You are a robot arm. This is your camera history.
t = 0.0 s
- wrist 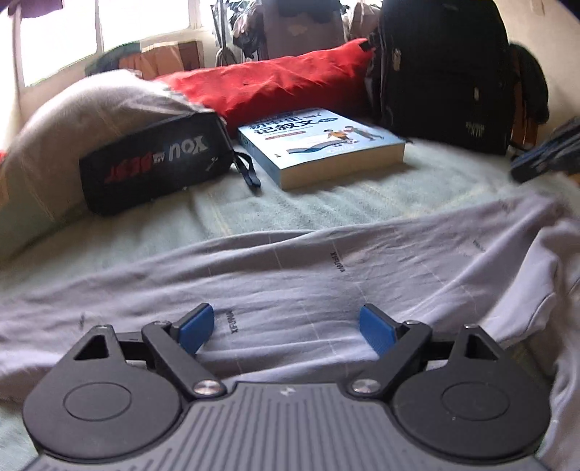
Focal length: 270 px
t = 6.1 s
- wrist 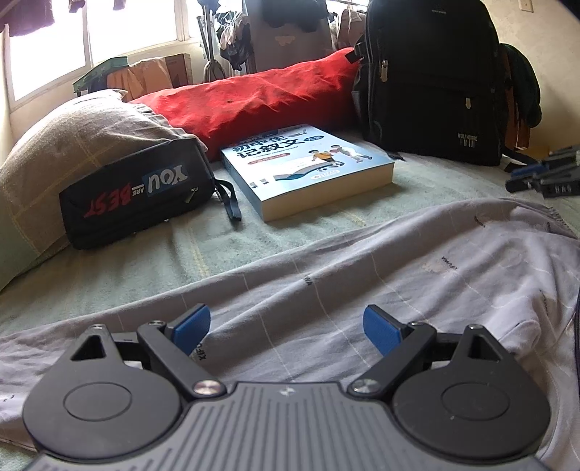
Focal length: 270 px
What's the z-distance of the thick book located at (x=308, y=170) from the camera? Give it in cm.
32.8

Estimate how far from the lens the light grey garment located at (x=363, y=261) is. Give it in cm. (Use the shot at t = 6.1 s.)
20.1

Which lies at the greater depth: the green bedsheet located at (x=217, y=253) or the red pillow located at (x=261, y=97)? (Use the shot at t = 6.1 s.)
red pillow

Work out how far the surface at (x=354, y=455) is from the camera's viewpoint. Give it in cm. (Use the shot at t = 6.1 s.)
3.7

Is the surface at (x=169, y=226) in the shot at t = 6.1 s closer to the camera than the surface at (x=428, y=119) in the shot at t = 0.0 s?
yes

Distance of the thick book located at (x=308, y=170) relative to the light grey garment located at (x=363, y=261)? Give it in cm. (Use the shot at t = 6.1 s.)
16.8

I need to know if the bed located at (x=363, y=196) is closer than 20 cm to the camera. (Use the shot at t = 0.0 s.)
no

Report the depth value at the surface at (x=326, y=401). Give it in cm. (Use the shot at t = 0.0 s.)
5.3

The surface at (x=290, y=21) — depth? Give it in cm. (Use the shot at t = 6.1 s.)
118.0

